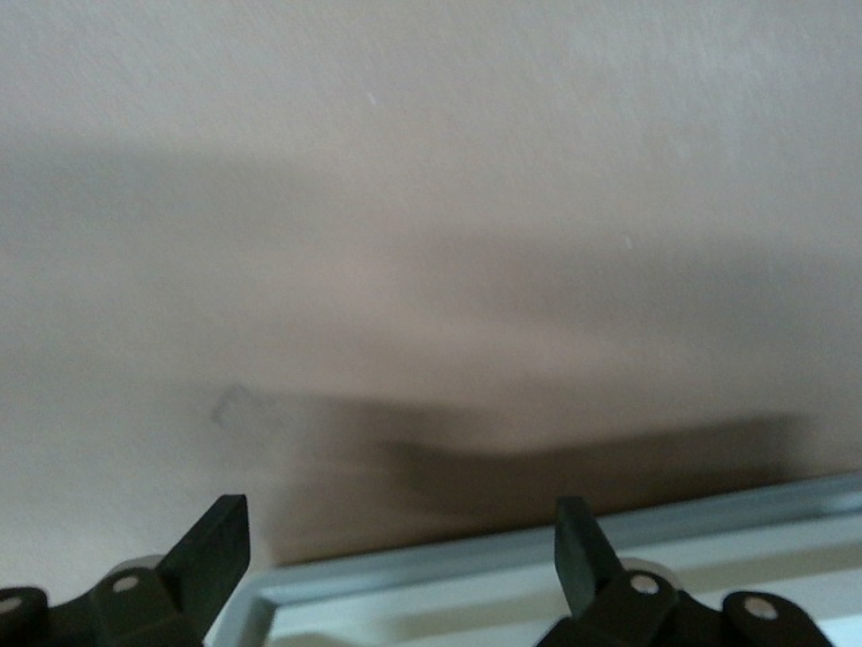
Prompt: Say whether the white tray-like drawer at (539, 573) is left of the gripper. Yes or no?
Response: no

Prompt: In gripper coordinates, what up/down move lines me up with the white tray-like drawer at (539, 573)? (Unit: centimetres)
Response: Go 3.7 centimetres down.

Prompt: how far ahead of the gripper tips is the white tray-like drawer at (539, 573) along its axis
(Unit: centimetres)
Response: That'd be 3.7 centimetres.

